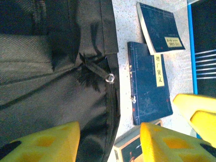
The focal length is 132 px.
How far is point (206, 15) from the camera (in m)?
0.556
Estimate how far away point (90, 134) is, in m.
0.165
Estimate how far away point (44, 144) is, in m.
0.070
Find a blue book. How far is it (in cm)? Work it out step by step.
Position in the image: (148, 84)
Endpoints: (148, 48), (153, 120)
Apparent span = √((153 − 148)² + (120 − 48)²) = 72 px
True span ≈ 17.3 cm
Distance from the camera = focal length × true span ÷ apparent span = 132 × 17.3 ÷ 72 = 31.7 cm
